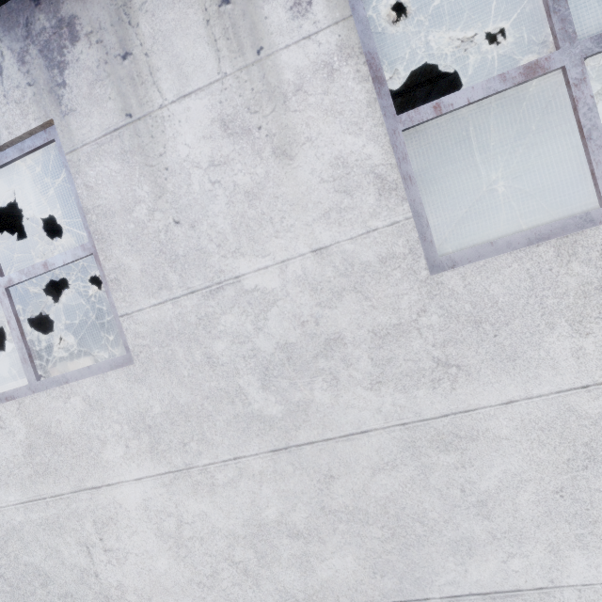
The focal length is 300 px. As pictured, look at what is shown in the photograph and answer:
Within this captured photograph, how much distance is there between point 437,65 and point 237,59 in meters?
5.62

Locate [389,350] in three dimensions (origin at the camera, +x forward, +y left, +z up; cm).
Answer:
(212, -63, -35)

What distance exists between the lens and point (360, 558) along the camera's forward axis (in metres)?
2.29

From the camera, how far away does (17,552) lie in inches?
115

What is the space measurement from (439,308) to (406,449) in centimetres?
104

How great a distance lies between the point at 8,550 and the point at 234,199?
13.2 feet

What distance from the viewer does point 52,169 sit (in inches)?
191

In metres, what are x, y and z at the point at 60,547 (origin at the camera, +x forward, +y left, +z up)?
(2.81, 2.25, -2.31)

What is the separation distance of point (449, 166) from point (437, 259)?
13.8 meters

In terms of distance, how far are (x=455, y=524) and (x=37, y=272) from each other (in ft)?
12.9

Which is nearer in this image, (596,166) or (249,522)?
(596,166)

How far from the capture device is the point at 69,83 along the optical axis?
93.7 inches

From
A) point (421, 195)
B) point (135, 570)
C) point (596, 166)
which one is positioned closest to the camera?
point (596, 166)

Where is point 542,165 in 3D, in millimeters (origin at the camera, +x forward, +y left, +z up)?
(10609, -8504, 4791)

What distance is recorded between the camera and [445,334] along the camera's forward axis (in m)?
2.04

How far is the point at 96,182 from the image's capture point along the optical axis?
2.41m

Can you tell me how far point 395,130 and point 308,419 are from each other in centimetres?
215

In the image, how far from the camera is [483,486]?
2.09m

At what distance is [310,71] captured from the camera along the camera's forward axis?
2.05 m

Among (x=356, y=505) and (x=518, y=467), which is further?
(x=356, y=505)

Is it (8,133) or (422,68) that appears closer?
(8,133)

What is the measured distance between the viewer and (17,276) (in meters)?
2.71

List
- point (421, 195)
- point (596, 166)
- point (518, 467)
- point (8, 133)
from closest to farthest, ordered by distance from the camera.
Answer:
point (596, 166) → point (518, 467) → point (8, 133) → point (421, 195)
